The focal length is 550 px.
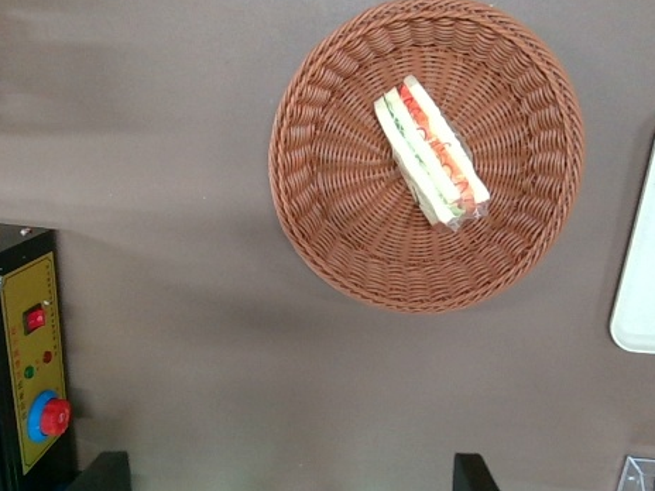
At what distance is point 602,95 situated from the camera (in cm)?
54.1

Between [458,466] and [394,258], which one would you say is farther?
[394,258]

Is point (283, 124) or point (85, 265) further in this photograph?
point (85, 265)

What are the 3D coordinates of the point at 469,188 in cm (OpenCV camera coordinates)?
(11.7, -4.7, 45.6)

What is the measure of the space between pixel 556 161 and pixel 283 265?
300mm

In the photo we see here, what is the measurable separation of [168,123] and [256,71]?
10.7 cm

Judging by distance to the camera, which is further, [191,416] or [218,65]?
[191,416]

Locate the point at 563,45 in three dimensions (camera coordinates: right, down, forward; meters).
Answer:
(0.227, -0.191, 0.533)

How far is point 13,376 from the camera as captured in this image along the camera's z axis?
55.0 centimetres

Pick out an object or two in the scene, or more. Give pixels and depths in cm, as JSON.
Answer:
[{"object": "round reddish-brown basket", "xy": [333, 208], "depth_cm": 57.9}, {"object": "sandwich", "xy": [432, 160], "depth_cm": 47.5}]

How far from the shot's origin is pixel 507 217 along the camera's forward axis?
0.564 meters

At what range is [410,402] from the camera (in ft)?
2.118

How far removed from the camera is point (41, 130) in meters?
0.593

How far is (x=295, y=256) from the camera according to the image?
23.98 inches

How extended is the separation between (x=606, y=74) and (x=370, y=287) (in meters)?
0.309

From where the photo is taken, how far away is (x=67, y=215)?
2.020 feet

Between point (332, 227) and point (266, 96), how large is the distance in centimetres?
14.9

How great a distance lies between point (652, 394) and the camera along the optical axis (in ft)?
2.030
